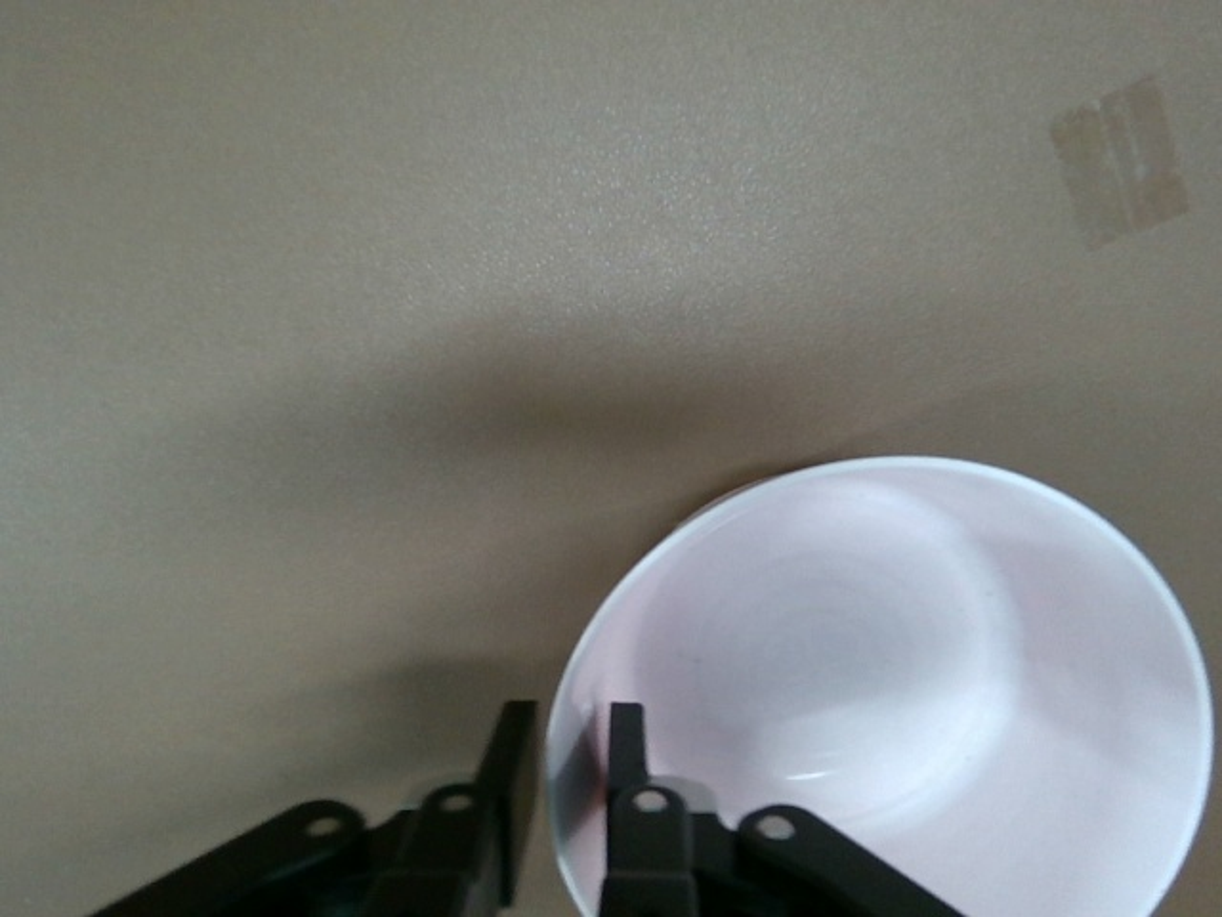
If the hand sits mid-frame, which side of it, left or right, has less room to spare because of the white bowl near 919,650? right
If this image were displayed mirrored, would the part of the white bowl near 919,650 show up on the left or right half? left
